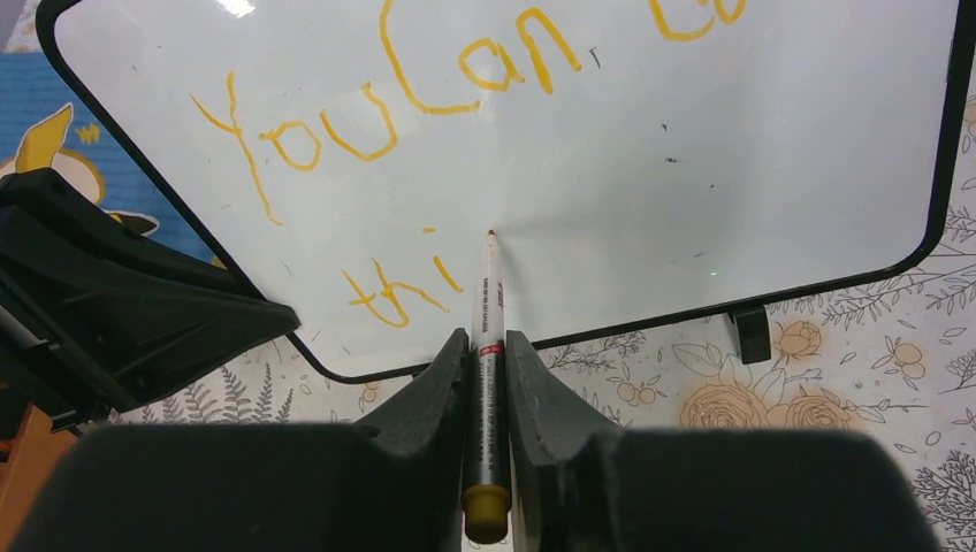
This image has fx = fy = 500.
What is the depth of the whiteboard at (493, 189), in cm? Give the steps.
Actual span ≈ 30.8 cm
Edge pixels: (164, 189), (946, 189)
Span in the image = 946 − 164 = 782 px
Depth = focal length × actual span ÷ span in the image = 500 × 30.8 ÷ 782 = 19.7 cm
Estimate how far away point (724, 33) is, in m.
0.16
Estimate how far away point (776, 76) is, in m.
0.16
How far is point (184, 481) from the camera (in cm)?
3.2
